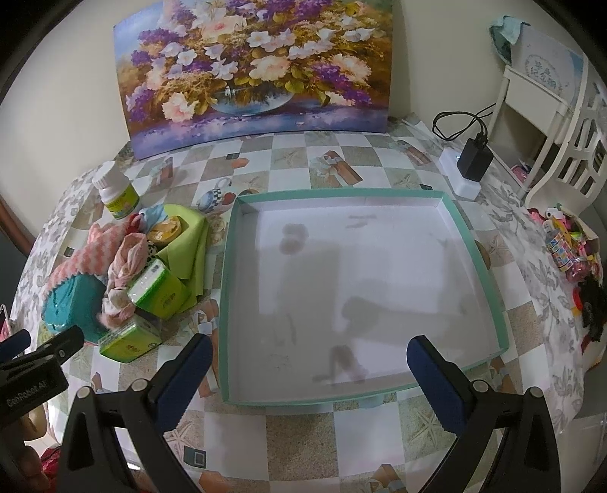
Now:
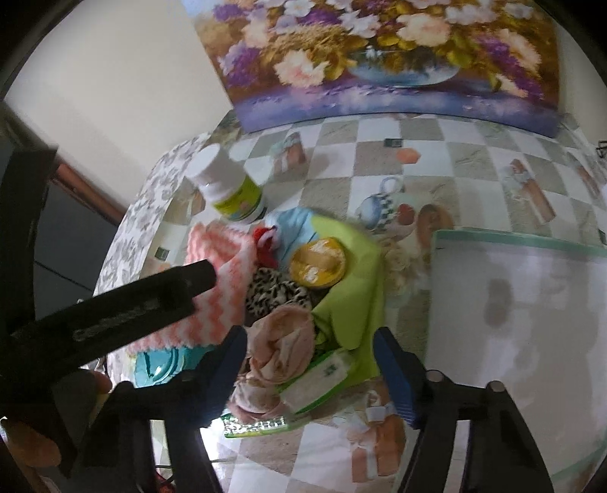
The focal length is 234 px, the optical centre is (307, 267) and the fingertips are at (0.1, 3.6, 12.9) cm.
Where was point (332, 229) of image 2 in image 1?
[176, 210]
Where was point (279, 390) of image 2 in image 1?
[128, 289]
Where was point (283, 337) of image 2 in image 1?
[130, 249]
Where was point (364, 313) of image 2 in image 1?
[191, 257]
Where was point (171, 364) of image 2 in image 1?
[69, 287]
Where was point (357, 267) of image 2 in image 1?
[187, 228]
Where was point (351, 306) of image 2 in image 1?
[181, 250]
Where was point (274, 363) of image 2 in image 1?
[124, 266]
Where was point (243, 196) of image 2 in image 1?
[126, 198]
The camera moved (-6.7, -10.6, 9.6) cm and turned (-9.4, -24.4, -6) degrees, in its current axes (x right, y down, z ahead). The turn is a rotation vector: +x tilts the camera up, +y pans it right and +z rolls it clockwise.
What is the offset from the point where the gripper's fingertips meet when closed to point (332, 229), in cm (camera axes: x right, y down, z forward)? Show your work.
Same point in image 1: (176, 210)
Lens distortion: too large to triangulate
Estimated depth ≈ 22.1 cm
Right of the camera = (x - centre x) × depth / focal length = (332 - 307) × 22.1 / 234 = 2.4 cm
Down from the camera = (y - centre y) × depth / focal length = (229 - 267) × 22.1 / 234 = -3.6 cm
From the fingertips = (right, down, depth) - fingertips = (2.4, -3.6, 22.1) - (0.1, 3.6, 12.9) = (2.3, -7.2, 9.2) cm
Between the fingers? no
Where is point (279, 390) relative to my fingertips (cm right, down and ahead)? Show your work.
Same point in image 1: (128, 289)
Lens distortion: noticeable, but triangulation still works here
Corrected for the turn = (128, 289) rotated by (9.4, 24.4, 6) degrees = (253, 239)
Disparity in y = 239 - 390 = -151 px
Pixels from centre = 239 - 267 = -28 px
Depth = (focal length × move down - pixels from centre × move ahead) / disparity = (234 × (-10.6) - (-28) × 9.6) / (-151) = (-2480.4 - (-268.8)) / (-151) = -2211.6 / (-151) = 14.6 cm
Right of the camera ≈ -2.0 cm
Down from the camera ≈ 8.6 cm
From the fingertips = (right, down, depth) - fingertips = (-2.0, 8.6, 14.6) - (0.1, 3.6, 12.9) = (-2.1, 5.0, 1.7) cm
Between the fingers? no
